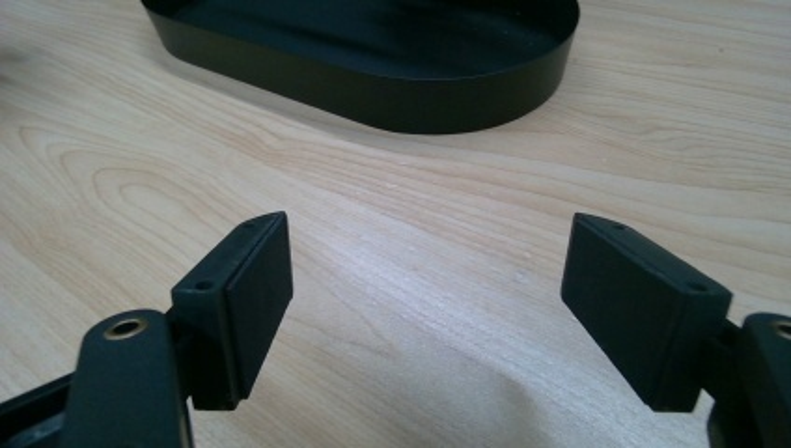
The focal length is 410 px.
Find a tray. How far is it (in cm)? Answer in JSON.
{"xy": [402, 92], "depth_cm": 18.4}
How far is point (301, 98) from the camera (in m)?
0.221
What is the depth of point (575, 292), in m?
0.095
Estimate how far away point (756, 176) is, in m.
0.170
